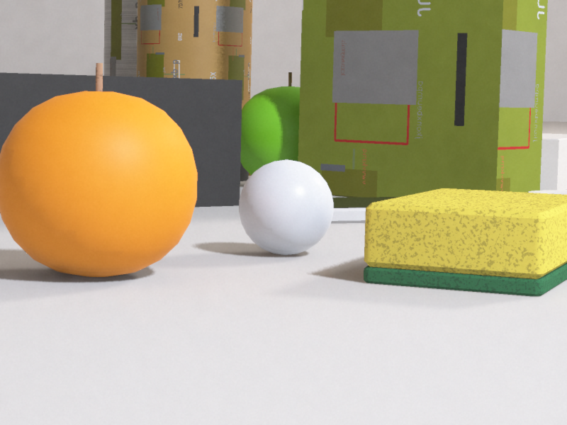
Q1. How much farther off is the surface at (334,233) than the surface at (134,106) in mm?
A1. 190

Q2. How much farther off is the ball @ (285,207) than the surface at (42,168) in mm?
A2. 91

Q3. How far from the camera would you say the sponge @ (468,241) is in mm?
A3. 474

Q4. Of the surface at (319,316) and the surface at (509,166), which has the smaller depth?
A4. surface at (319,316)

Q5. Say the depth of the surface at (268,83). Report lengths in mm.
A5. 3935

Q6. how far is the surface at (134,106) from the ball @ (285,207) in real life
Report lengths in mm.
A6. 99

